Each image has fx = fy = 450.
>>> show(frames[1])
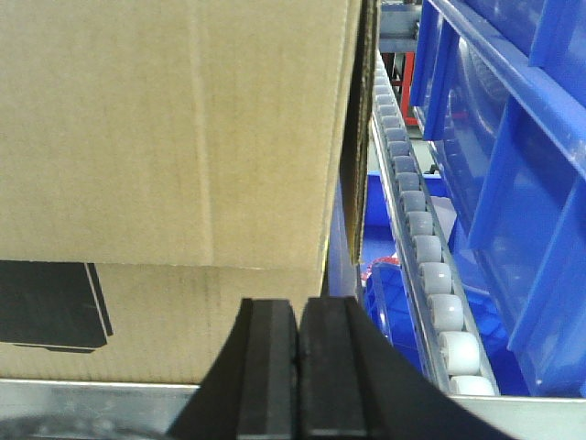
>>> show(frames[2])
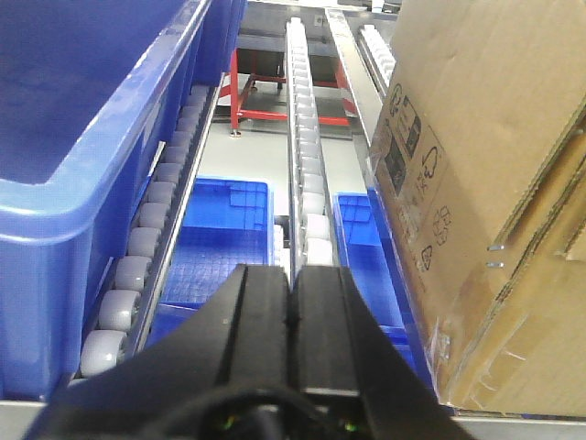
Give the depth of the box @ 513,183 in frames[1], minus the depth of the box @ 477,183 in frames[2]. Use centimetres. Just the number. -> 7.6
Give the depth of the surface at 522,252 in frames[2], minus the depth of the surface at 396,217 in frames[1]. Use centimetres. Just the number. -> -30.3
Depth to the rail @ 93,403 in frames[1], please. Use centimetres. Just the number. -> 28.5
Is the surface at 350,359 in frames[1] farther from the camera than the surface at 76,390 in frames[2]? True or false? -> true
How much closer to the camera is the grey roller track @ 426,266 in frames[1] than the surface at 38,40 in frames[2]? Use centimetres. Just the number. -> 16.1
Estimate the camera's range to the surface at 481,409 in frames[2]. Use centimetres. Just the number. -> 27.8
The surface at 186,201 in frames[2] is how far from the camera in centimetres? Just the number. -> 47.2
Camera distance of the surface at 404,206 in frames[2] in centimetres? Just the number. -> 38.8
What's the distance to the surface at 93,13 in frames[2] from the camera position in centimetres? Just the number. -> 56.3
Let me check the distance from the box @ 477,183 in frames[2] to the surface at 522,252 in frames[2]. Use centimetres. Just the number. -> 5.2
